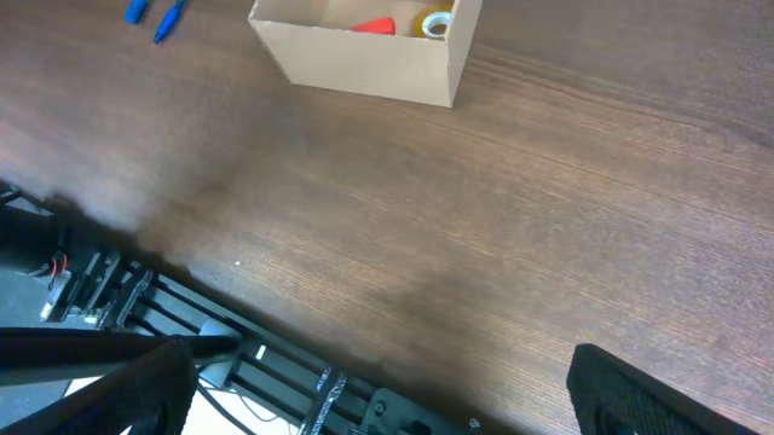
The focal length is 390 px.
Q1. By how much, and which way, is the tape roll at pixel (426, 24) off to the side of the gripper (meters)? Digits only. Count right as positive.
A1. +0.043

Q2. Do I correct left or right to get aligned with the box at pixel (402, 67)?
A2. right

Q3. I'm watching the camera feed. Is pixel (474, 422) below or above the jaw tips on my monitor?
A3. below

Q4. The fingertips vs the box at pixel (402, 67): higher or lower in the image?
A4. lower

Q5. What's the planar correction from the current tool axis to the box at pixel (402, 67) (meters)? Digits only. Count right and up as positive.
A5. (+0.015, +0.047)

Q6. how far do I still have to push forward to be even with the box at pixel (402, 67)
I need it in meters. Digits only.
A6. 0.310

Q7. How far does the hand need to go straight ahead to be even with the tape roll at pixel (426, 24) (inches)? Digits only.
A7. 15.7

